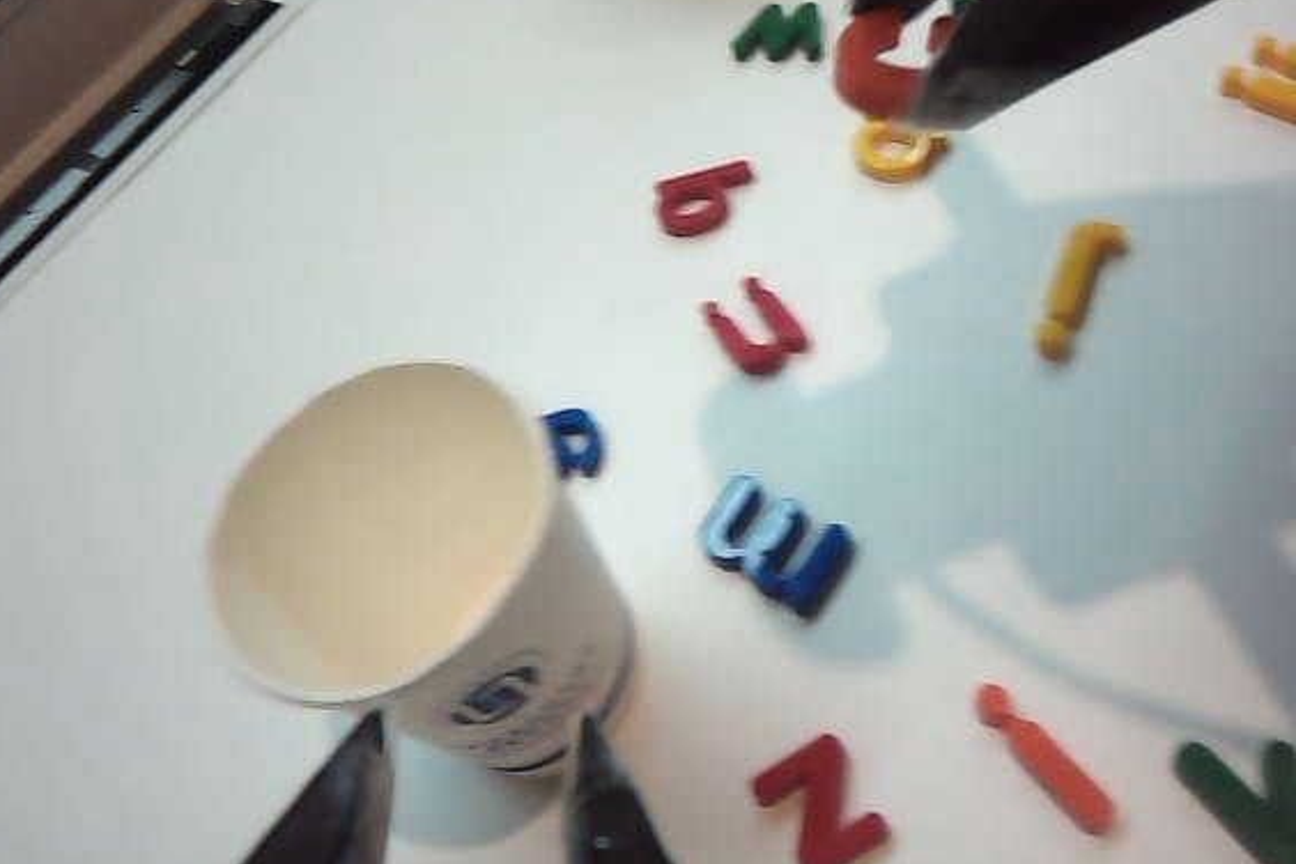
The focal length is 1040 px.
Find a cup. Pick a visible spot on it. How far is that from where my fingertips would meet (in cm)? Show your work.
Where the fingertips would meet: pixel (478, 756), depth ~ 9.5 cm
Cup: pixel (405, 566), depth ~ 25.3 cm
Forward = object depth - fingertip depth = 25.3 - 9.5 = 15.8 cm
Right of the fingertips ~ -3.3 cm
Down from the fingertips ~ 1.7 cm
Straight-line distance = sqrt(forward**2 + right**2 + down**2) = sqrt(15.8**2 + (-3.3)**2 + 1.7**2) = 16.2 cm
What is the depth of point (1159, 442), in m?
0.238
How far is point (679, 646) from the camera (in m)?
0.251
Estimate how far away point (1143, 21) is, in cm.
14.0
